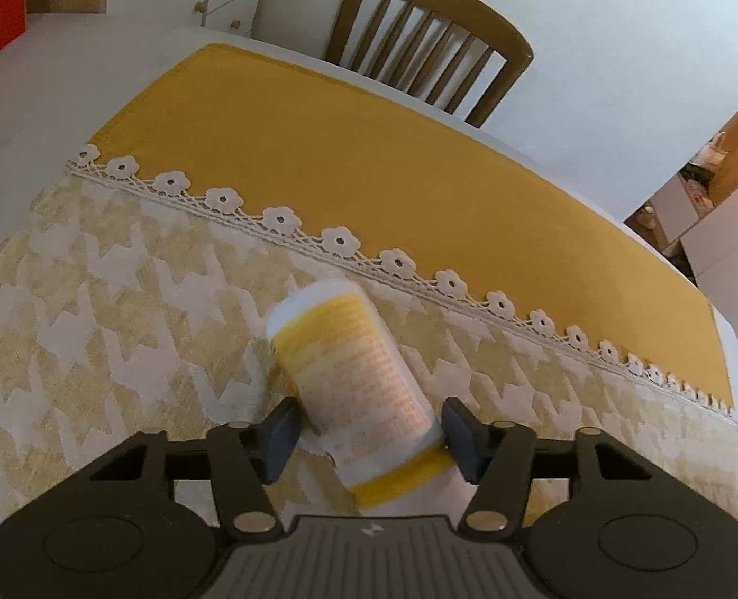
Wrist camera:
> When you look at this picture and think about how far things are from the camera, which would you say is nearer, the patterned tablecloth located at 111,329 or the point at 605,531?
The point at 605,531.
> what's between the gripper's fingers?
a white and yellow bottle
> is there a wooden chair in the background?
yes, there is
> Distance of the white-and-yellow bottle located at 354,381 relative to the point at 156,452?
7.0 cm.
> Of the point at 82,70 and the white-and-yellow bottle located at 354,381, which lies nearer to the camera?
The white-and-yellow bottle located at 354,381.
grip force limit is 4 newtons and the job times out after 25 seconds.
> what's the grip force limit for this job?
4 newtons
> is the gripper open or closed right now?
it's partly open, with its fingers apart on either side of an object.
